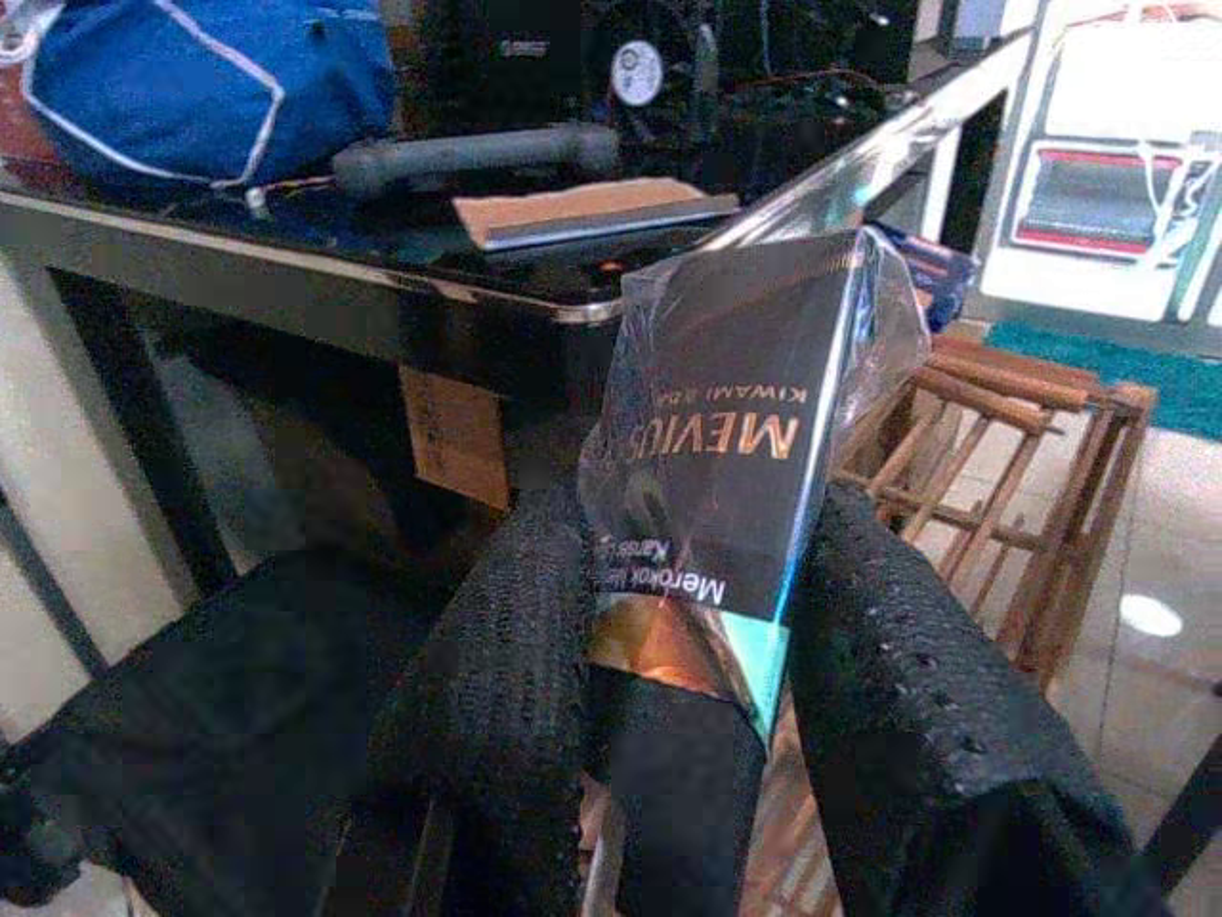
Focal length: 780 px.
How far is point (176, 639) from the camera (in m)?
0.776
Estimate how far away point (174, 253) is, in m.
0.553
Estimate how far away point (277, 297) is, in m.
0.513
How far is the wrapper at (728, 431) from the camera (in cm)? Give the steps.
Real size ≈ 5.3 cm
Edges: (629, 671), (807, 241)
Apparent size = sqrt((807 - 629)^2 + (671 - 241)^2) = 465 px
Distance from the camera = focal length * real size / apparent size = 780 * 5.3 / 465 = 8.9 cm
